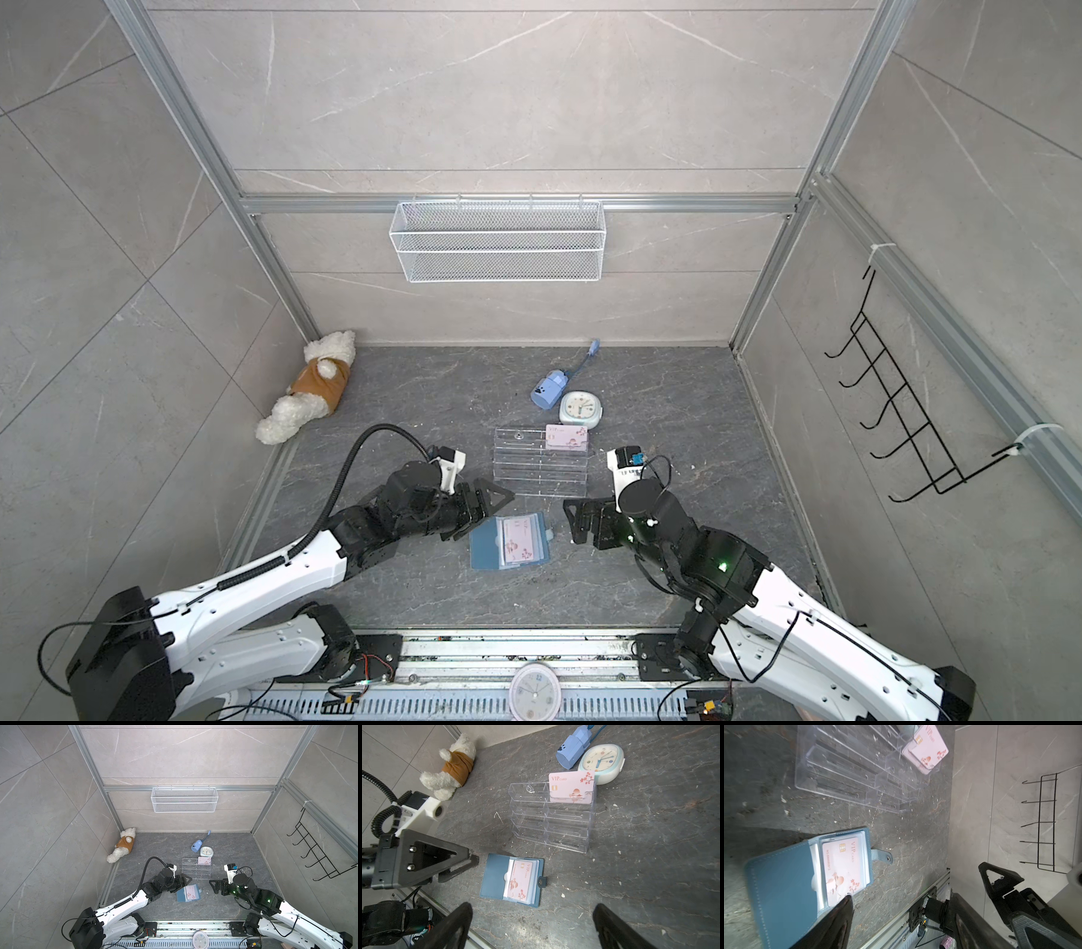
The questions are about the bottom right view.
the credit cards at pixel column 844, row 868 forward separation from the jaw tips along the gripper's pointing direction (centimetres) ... 8.9
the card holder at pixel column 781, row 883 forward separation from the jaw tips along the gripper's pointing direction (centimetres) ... 3.6
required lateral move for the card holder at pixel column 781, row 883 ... left
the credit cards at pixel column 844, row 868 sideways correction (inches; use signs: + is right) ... -3.5
